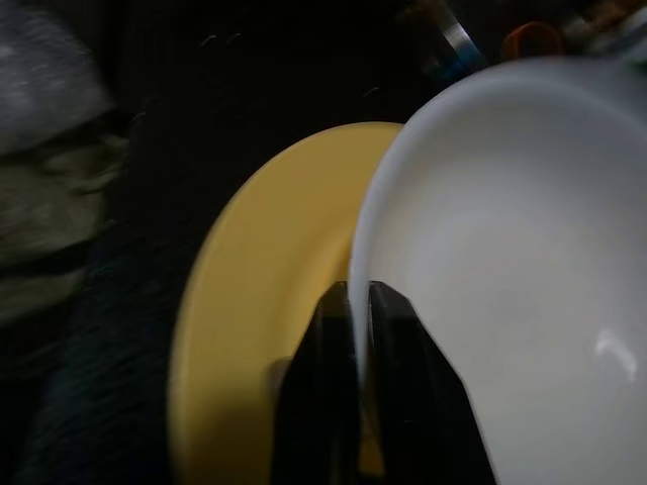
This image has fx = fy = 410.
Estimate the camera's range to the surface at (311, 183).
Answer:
15.3cm
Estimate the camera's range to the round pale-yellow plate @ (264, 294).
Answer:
13.2cm
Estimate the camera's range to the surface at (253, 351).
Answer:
12.4cm
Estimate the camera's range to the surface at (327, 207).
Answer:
15.1cm
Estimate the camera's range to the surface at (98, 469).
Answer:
10.6cm
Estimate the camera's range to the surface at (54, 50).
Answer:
53.3cm
